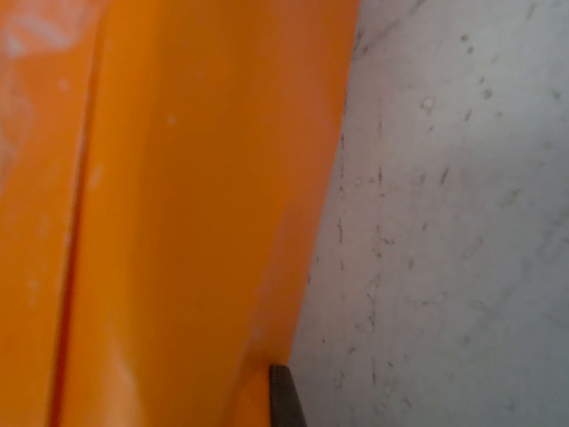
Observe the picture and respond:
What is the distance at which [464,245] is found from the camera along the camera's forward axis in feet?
0.282

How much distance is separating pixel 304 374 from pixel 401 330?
0.118 feet

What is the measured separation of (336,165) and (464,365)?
65mm

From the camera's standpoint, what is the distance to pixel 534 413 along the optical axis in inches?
3.06

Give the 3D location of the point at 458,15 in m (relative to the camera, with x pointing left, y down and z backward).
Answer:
(-0.050, -0.054, -0.089)

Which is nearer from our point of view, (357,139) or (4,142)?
(4,142)

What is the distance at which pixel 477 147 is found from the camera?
0.282ft

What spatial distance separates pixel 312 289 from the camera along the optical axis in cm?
10.4

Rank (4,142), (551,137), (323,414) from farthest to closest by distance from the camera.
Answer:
(323,414) → (551,137) → (4,142)

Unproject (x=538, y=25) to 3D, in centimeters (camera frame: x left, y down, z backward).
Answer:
(-6.6, -4.6, -8.2)

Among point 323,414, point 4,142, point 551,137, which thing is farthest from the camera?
point 323,414

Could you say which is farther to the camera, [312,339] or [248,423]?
[312,339]

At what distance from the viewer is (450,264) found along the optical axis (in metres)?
0.087

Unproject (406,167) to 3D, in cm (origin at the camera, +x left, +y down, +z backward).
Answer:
(-3.7, -1.3, -9.3)

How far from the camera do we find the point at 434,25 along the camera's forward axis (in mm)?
92

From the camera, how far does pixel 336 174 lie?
4.03 inches

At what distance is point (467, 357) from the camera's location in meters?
0.084

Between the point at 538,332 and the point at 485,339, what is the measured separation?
1.1 centimetres

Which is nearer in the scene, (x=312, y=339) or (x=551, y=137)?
(x=551, y=137)

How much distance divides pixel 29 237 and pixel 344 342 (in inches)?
3.46

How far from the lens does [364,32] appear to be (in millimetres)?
101

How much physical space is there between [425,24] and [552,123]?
4.3cm
